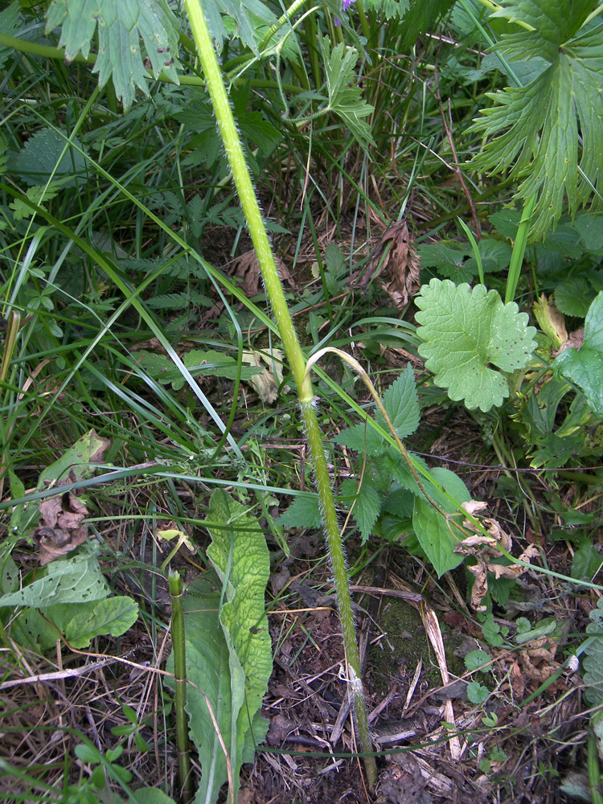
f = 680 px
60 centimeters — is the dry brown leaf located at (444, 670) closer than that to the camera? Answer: Yep
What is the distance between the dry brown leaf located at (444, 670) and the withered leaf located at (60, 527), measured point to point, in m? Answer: 0.216 meters
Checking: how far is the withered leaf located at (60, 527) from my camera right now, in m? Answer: 0.338 meters
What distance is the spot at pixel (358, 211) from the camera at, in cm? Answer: 51.6 centimeters
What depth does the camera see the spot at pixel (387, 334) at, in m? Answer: 0.454 meters
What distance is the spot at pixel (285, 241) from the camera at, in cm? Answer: 50.9 centimeters
